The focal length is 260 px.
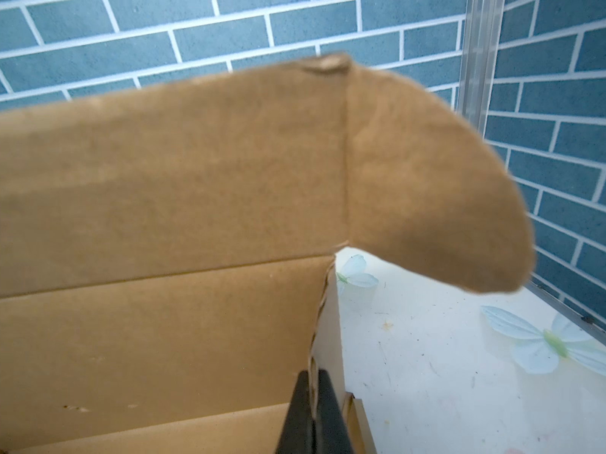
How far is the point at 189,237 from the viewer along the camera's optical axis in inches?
2.90

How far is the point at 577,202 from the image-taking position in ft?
0.990

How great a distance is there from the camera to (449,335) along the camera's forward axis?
277mm

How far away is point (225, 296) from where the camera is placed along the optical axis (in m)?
0.103

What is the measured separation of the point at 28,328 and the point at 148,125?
110 millimetres

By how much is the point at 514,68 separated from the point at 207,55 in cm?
42.7

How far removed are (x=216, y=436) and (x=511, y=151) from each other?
499mm

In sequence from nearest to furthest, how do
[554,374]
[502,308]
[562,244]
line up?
[554,374], [502,308], [562,244]

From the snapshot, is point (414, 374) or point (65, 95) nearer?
point (414, 374)

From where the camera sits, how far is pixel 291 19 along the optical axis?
1.191 feet

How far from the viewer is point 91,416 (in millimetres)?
175

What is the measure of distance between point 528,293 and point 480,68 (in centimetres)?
31.9

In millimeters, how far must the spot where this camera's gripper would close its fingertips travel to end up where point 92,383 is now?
135

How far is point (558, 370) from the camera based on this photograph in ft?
0.742

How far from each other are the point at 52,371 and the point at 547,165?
1.691 ft

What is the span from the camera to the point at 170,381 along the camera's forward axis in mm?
154

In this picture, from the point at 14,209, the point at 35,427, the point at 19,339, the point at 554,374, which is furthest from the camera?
the point at 554,374

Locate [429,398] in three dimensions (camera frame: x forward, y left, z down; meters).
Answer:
(0.226, -0.116, 0.147)

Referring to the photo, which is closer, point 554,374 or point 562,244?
point 554,374

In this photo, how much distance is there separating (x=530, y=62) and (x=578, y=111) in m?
0.094

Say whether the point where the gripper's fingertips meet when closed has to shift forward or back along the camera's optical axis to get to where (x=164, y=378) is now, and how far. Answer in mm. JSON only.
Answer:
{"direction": "forward", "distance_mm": 58}

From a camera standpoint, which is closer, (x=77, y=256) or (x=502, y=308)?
(x=77, y=256)

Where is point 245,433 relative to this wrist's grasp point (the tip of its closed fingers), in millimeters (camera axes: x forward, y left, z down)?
(101, 46, 95)

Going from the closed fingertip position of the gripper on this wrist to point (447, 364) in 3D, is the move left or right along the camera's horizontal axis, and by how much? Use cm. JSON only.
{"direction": "right", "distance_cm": 14.4}

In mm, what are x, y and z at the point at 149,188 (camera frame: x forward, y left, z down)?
(62, 36, -8)

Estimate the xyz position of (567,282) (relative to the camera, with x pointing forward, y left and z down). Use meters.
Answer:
(0.329, -0.355, 0.069)

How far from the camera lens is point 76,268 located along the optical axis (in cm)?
8.0
